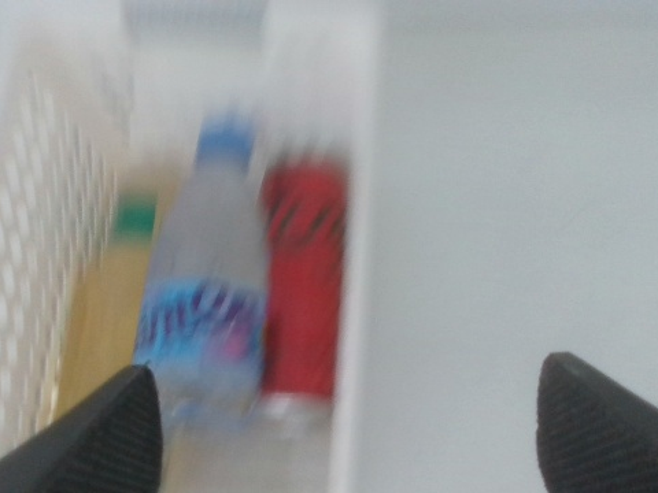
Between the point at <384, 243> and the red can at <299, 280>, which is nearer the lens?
the red can at <299, 280>

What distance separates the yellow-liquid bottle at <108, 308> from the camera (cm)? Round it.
approximately 37 cm

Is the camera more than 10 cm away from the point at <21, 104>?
yes

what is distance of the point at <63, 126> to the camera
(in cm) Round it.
approximately 35 cm

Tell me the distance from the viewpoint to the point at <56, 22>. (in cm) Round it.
approximately 32 cm

